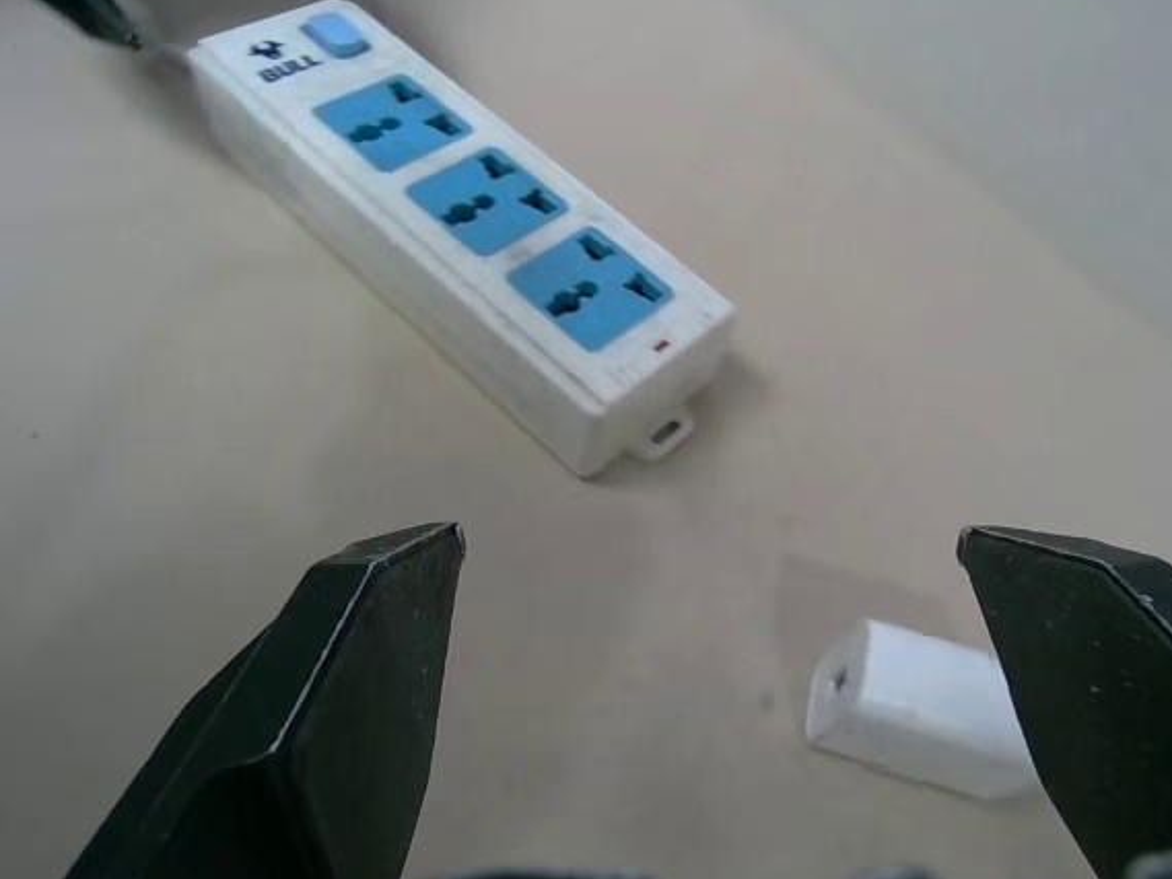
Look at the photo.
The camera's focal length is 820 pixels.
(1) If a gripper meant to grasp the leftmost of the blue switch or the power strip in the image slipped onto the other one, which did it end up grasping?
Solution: the power strip
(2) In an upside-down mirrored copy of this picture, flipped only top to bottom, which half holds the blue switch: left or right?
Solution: left
